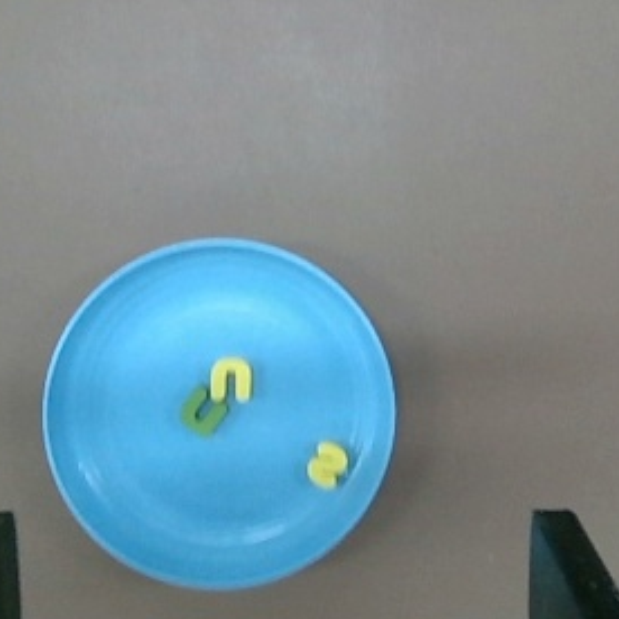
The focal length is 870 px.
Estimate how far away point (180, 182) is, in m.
0.511
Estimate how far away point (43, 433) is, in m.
0.509
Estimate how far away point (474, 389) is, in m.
0.522
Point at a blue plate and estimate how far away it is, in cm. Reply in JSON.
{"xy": [223, 510], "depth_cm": 50.9}
